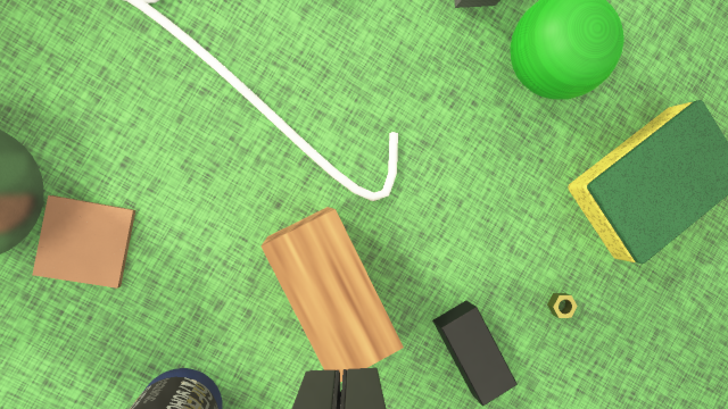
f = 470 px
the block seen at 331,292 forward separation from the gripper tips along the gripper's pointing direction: 4.2 inches.
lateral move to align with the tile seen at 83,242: Left 6.5 inches.
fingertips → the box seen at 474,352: 7.2 inches.
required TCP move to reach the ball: Right 4.9 inches, then up 5.0 inches, then forward 5.8 inches.
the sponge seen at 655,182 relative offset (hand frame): Right 8.1 inches, then up 1.7 inches, then forward 7.0 inches.
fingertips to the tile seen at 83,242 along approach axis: 5.6 inches.
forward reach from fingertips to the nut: 7.2 inches.
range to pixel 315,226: 9.9 inches.
